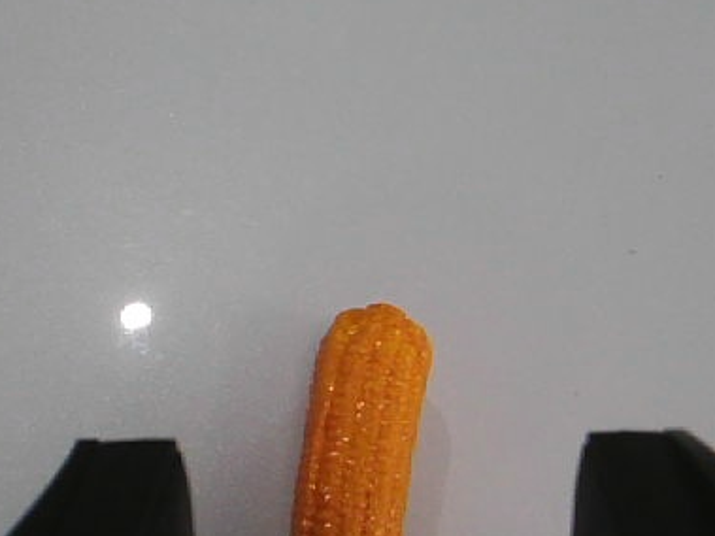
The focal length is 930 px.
- What's the distance from my viewpoint to the corn @ (361, 484)?
a. 0.155 meters b. 0.334 meters
- b.
- Which object lies further away from the lens, pixel (348, 404) or pixel (134, 533)?
a. pixel (348, 404) b. pixel (134, 533)
- a.
- How far is pixel (19, 89) from me, looking through this camera?
a. 0.487 meters b. 0.696 meters
- a.
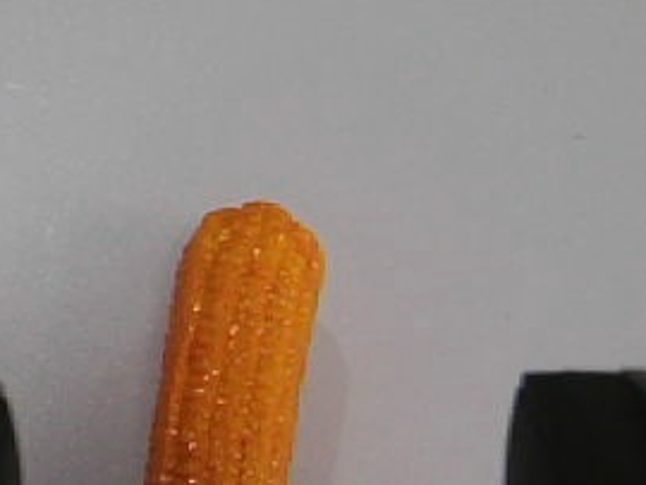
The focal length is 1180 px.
- What's the distance from my viewpoint to the corn @ (230, 426)?
a. 0.238 meters b. 0.336 meters
- b.
- Which object lies further away from the lens, pixel (137, 416) or pixel (192, 80)?
a. pixel (137, 416) b. pixel (192, 80)
- b.
- How far is pixel (510, 371) from me, looking through this camera?
a. 0.695 meters b. 1.206 meters c. 0.231 meters d. 0.400 meters
- d.
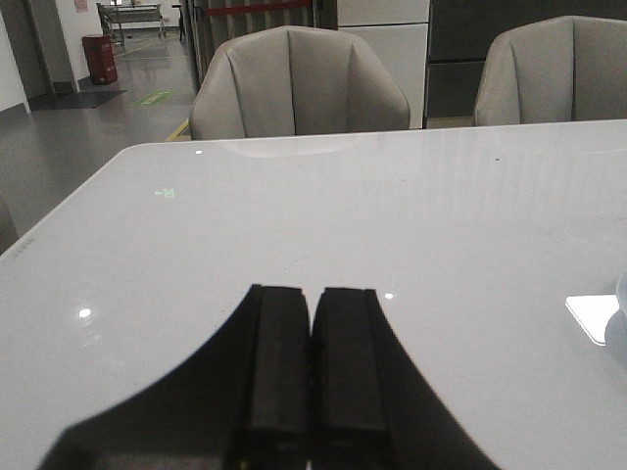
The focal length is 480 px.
- What's the distance from my viewpoint to pixel (336, 251)?
a. 1.230 meters b. 0.785 meters c. 1.928 meters d. 0.501 meters
- d.
- Which object lies further away from the lens, pixel (485, 70) or pixel (529, 211)?
a. pixel (485, 70) b. pixel (529, 211)
- a.
- How far is pixel (254, 443) from me, looking through this camera?
a. 0.073 meters b. 0.134 meters
- a.
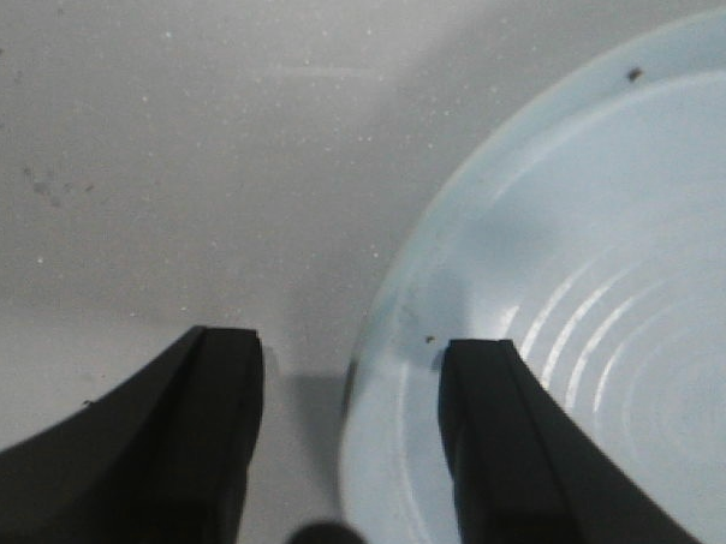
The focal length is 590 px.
- What's the distance from my viewpoint to the plate @ (601, 293)?
a. 0.140 meters b. 0.297 meters
- a.
- Which object lies further away from the lens, pixel (142, 350) or pixel (237, 491)?
a. pixel (142, 350) b. pixel (237, 491)
- a.
- How far is pixel (340, 87) from me, looking through this camera?
a. 0.125 meters b. 0.241 meters
- a.
